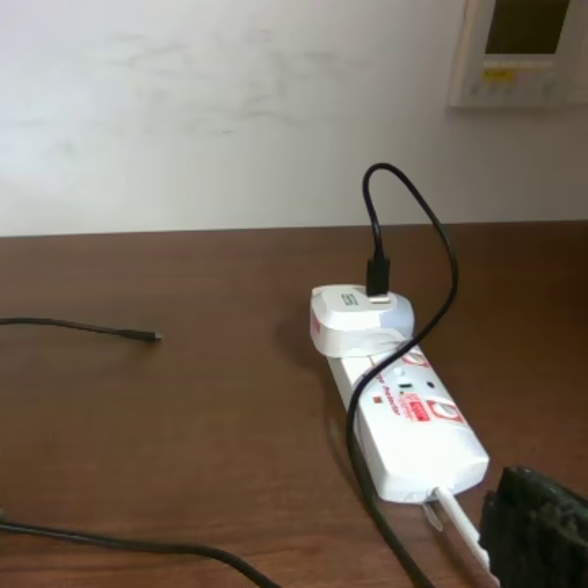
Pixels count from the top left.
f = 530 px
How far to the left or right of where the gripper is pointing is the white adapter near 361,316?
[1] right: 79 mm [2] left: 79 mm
1
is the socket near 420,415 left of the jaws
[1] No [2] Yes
1
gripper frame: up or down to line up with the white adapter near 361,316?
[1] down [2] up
1
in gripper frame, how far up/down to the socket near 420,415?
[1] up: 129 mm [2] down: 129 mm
2
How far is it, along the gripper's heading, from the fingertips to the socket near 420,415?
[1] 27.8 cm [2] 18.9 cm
2
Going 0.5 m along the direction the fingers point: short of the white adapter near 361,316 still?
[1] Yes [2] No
2
